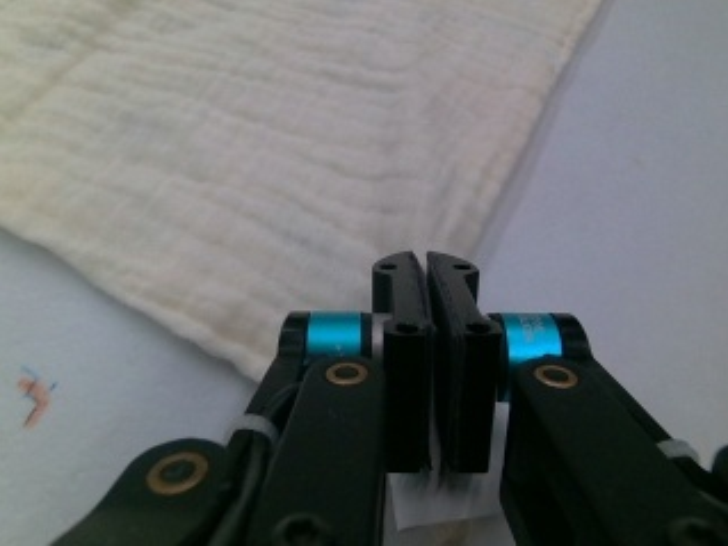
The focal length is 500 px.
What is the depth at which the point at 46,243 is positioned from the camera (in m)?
0.127

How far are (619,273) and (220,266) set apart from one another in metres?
0.103

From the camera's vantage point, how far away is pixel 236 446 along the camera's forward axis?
2.44 inches

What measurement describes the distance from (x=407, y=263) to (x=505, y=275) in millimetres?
41

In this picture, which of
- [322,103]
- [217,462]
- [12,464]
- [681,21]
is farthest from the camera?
[681,21]

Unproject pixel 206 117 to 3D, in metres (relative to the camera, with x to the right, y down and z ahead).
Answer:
(-0.047, -0.046, 0.148)

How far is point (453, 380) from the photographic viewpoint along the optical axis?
0.078 meters

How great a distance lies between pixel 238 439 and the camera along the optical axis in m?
0.064

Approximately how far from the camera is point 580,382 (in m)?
0.069

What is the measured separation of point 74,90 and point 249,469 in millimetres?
142

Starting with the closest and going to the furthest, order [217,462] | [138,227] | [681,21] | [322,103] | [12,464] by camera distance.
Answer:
[217,462] → [12,464] → [138,227] → [322,103] → [681,21]

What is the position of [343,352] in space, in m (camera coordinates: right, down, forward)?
(-0.003, 0.013, 0.082)

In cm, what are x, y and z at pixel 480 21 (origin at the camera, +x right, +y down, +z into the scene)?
(4.1, -8.8, 17.2)

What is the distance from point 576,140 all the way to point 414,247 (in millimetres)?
64

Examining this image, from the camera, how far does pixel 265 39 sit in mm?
164

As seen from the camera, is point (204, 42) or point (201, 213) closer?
point (201, 213)

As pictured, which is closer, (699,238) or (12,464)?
(12,464)

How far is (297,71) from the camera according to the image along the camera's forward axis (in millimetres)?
158

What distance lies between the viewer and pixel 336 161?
14.2 centimetres

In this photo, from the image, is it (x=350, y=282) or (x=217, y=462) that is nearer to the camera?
(x=217, y=462)

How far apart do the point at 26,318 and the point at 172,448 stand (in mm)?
81

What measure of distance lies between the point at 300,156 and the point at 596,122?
0.092 m

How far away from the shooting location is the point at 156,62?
15.8 centimetres
